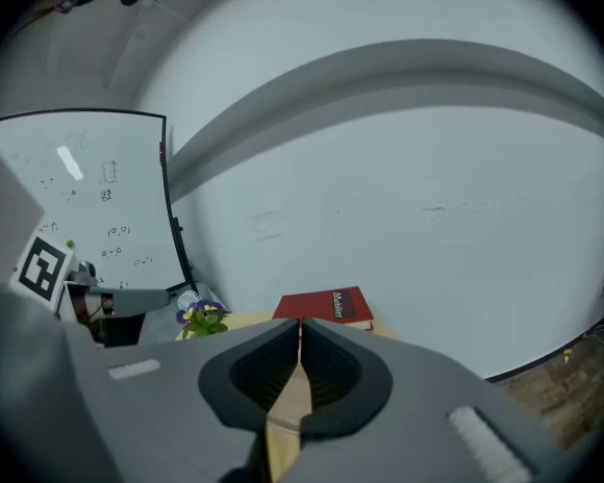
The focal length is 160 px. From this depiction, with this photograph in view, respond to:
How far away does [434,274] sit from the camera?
0.421 m

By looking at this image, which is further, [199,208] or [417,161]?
[199,208]

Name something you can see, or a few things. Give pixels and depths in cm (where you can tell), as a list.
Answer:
- red book [326,306]: 39.1 cm
- whiteboard [81,201]

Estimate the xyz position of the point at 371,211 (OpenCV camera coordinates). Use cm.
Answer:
(22.2, -9.5, 47.4)

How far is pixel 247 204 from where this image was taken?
66.1cm

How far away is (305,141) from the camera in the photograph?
0.506m

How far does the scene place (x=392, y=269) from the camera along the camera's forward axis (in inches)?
18.79

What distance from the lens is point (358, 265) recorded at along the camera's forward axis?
0.521 metres

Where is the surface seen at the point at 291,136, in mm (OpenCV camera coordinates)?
(-41, -391, 522)

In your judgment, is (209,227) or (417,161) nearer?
(417,161)

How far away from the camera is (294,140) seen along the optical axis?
1.708ft

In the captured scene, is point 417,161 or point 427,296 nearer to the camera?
point 417,161

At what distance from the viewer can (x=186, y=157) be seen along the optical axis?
0.666 metres

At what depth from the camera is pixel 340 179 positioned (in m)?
0.492

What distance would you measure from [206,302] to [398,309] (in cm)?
59.9

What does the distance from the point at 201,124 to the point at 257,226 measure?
499 mm

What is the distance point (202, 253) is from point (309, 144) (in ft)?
2.807

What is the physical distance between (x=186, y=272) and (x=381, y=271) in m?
0.814
